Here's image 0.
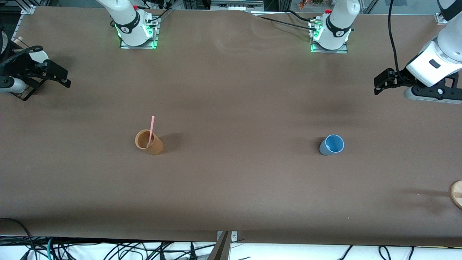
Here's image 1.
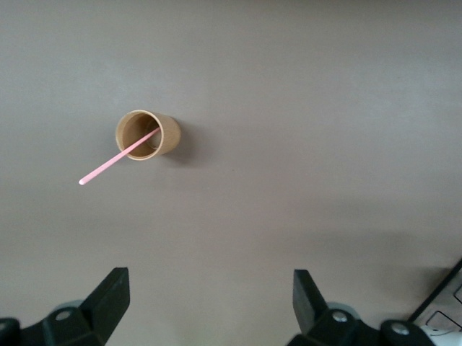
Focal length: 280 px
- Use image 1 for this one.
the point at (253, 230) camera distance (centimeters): 60
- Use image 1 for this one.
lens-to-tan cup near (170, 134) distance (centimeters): 50
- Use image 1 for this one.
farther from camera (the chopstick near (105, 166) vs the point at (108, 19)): point at (108, 19)
